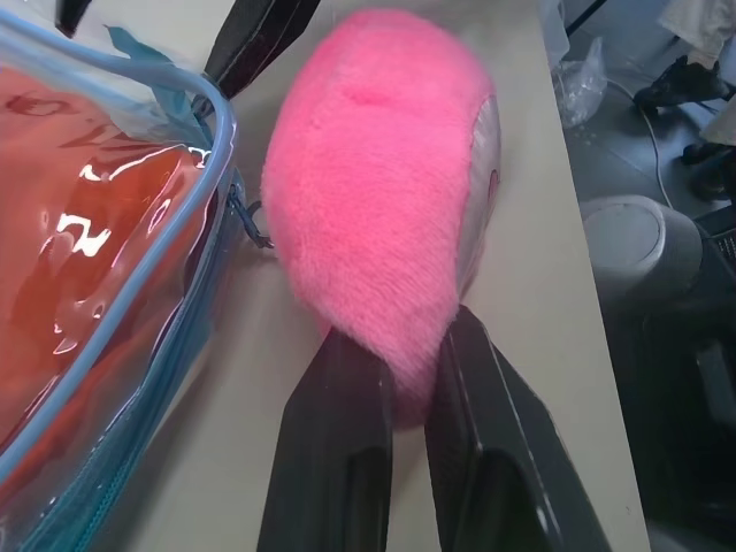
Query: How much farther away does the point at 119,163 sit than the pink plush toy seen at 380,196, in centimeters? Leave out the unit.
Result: 4.9
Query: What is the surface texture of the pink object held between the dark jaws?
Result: Soft and fuzzy
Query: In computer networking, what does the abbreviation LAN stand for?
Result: Local area network
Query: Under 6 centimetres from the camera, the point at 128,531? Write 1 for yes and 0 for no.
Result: 0
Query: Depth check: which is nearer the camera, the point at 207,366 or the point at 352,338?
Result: point at 352,338
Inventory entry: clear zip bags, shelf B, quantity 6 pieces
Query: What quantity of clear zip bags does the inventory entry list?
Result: The entry lists 6 pieces of clear zip bags.
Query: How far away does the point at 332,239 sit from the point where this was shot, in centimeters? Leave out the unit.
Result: 7.7
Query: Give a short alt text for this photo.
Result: Black gripper holding a fuzzy pink object beside a clear bag
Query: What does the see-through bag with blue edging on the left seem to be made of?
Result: Clear plastic
